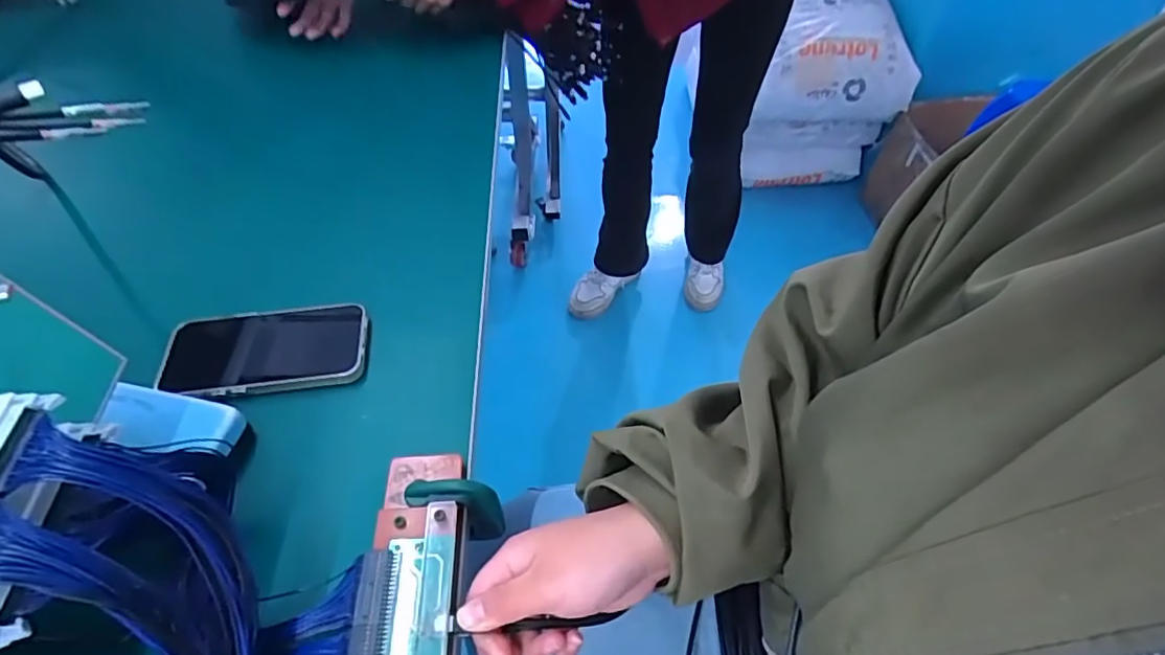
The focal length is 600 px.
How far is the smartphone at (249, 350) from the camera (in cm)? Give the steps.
Edge pixels: (162, 362), (368, 342)
True span across the view ~ 16.1 cm
Span in pixels = sqrt((368 - 162)**2 + (362 - 342)**2) = 207 px
Depth = focal length * true span / span in pixels = 600 * 16.1 / 207 = 46.7 cm
